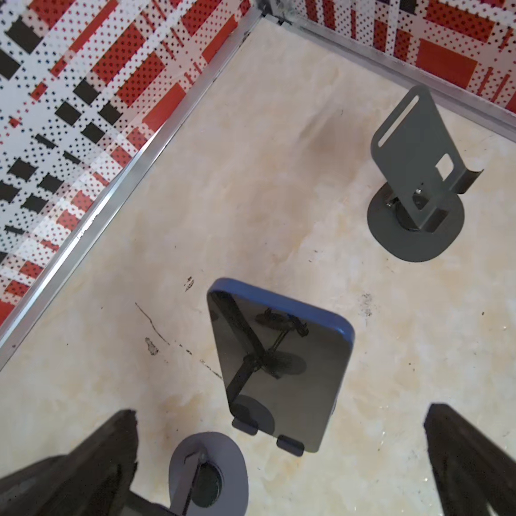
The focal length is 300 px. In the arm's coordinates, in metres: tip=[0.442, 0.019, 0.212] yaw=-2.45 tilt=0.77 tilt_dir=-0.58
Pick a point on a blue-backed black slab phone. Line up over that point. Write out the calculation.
Blue-backed black slab phone: pixel (284, 343)
Going straight down, the gripper lands at: (316, 396)
Error right in the picture ≈ -0.009 m
Error up in the picture ≈ 0.025 m
Picture right, in the arm's axes = (cos(yaw), sin(yaw)) = (cos(-2.45), sin(-2.45)) = (-0.770, -0.638)
Picture up, in the arm's axes = (-sin(yaw), cos(yaw)) = (0.638, -0.770)
Move = error right × picture right + error up × picture up = -0.009 × (-0.770, -0.638) + 0.025 × (0.638, -0.770) = (0.023, -0.014) m
Goal = tip + move = (0.442, 0.019) + (0.023, -0.014) = (0.465, 0.005) m
Length of the move = √(0.023² + (-0.014)²) = 0.027 m
Lined up before the move (within 0.02 m)? 0.027 ≥ 0.02, so no
